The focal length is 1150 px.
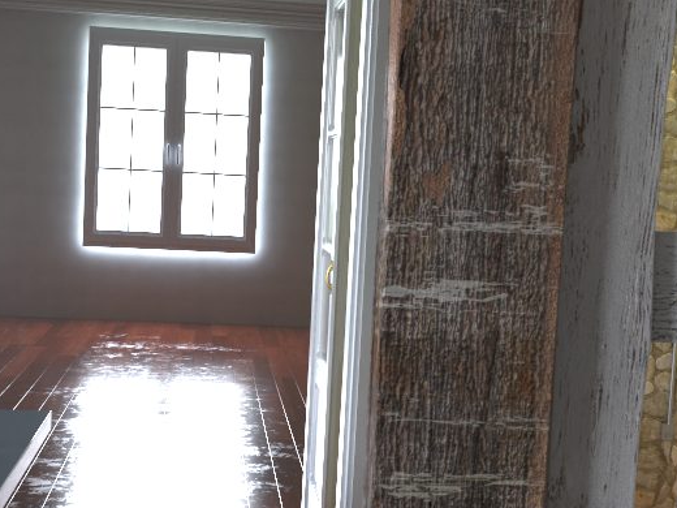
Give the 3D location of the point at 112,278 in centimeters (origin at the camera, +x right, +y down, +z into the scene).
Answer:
(-210, 23, 1077)

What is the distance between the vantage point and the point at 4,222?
10628 millimetres

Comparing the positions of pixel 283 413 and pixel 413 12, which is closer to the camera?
pixel 413 12

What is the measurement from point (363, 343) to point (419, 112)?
7.73 feet

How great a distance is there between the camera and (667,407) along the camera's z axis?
4918 millimetres

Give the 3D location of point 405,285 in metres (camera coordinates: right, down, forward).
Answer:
(0.07, 0.03, 1.13)

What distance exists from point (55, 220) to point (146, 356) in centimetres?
245

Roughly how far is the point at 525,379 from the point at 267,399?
6293 millimetres

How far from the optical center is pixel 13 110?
10574mm

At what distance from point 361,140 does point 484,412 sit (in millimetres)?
2330

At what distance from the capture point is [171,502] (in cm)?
497

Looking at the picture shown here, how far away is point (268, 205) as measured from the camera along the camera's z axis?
35.7ft

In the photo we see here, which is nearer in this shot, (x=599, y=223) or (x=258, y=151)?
(x=599, y=223)

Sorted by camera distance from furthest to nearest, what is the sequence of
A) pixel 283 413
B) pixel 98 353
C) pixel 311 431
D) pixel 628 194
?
pixel 98 353 → pixel 283 413 → pixel 311 431 → pixel 628 194

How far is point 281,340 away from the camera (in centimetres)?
1001

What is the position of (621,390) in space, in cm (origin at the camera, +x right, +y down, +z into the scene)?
(30, 14, 121)

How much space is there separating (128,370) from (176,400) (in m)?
1.09

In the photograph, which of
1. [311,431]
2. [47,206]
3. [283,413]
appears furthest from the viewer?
[47,206]

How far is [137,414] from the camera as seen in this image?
6.70 m

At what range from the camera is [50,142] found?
10.6 m

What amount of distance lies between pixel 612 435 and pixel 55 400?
6.16 metres

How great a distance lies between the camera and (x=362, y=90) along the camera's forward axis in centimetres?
342

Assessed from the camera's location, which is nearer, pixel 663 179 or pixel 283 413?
pixel 663 179
